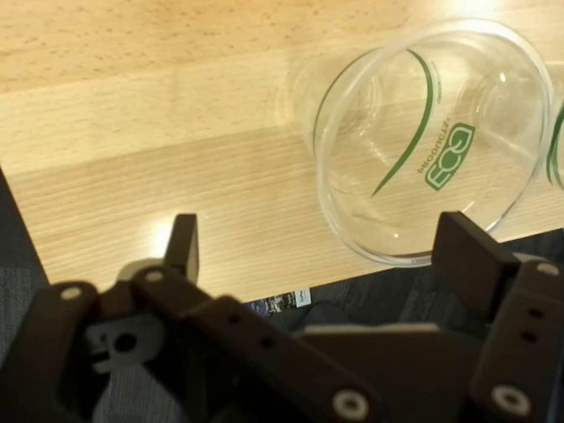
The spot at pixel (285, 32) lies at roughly 0.24 m from the camera.
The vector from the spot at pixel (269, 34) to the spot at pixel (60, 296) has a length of 0.18 m.
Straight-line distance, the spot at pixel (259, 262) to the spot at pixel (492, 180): 0.17 m.
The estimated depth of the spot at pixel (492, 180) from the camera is 0.30 m.
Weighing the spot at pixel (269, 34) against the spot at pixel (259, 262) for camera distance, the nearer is the spot at pixel (269, 34).
